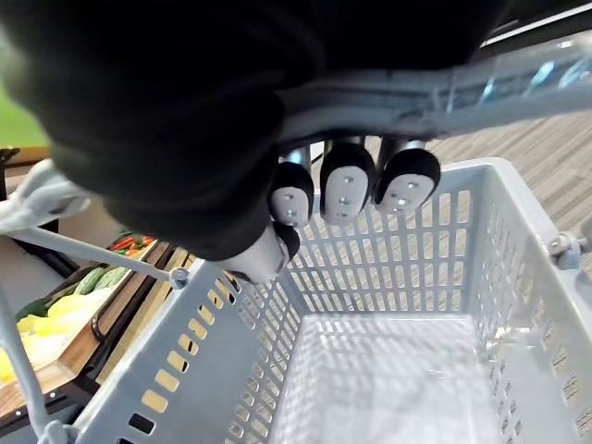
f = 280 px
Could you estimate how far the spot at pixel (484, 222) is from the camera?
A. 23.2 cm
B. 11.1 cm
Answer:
A
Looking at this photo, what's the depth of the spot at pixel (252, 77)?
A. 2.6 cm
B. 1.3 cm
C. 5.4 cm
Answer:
C
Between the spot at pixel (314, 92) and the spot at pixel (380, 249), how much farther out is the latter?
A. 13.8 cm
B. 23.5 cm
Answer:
B
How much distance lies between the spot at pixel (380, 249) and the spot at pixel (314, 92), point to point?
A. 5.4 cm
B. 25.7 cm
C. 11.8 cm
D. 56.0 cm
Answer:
B
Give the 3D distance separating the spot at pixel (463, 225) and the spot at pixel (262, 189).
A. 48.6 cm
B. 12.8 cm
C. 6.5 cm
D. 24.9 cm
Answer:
D
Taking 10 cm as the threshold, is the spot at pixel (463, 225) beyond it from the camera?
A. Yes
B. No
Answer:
A
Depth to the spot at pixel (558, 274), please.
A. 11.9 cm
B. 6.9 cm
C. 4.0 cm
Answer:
A
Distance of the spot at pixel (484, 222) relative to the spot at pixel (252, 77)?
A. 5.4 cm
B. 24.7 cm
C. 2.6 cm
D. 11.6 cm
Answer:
B
